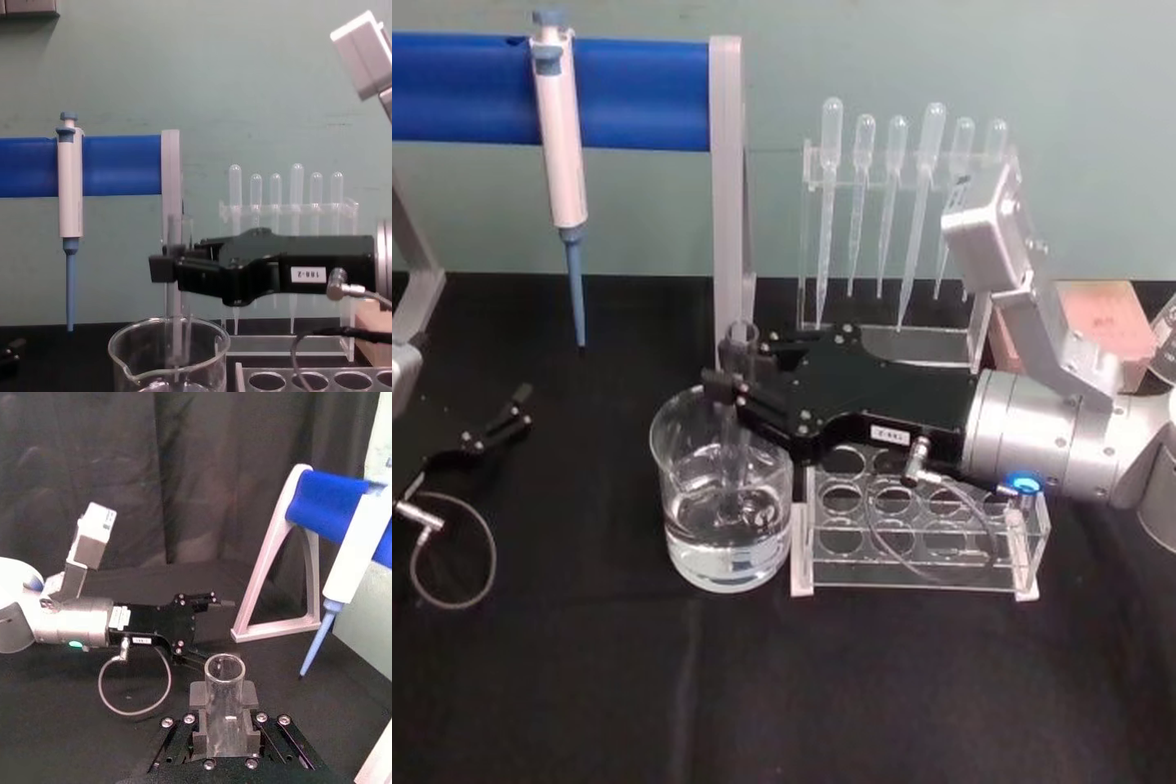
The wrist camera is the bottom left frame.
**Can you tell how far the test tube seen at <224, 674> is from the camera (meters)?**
That's 0.146 meters.

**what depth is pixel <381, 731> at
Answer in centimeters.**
Maybe 37.8 centimeters.

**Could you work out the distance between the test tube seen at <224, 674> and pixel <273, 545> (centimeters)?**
Just about 35.3 centimeters.

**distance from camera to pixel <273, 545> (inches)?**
It's 18.5 inches away.

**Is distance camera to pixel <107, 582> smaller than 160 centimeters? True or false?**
true

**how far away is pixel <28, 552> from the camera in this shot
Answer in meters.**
The camera is 0.711 meters from pixel <28, 552>.

